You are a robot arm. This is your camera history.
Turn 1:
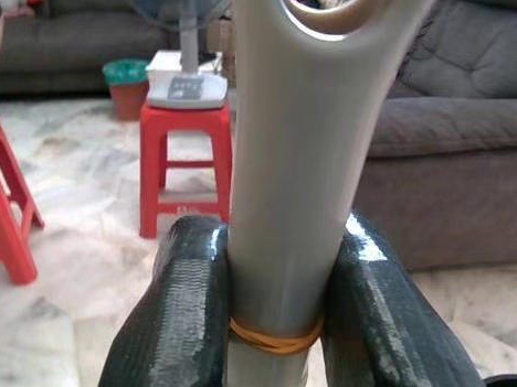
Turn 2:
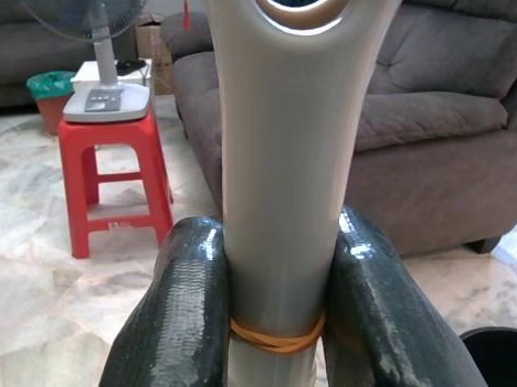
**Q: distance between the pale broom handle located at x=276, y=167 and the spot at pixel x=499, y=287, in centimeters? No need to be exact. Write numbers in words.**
one hundred thirty-eight centimetres

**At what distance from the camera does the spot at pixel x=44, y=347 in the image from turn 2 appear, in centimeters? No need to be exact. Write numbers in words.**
one hundred five centimetres

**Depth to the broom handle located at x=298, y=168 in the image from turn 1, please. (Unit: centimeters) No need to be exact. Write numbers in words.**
seven centimetres

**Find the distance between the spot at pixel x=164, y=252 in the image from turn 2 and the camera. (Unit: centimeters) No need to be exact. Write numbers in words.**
eight centimetres

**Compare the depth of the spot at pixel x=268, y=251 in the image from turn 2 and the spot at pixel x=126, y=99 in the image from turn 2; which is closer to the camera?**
the spot at pixel x=268, y=251 in the image from turn 2

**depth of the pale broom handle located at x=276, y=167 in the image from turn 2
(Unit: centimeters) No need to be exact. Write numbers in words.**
seven centimetres

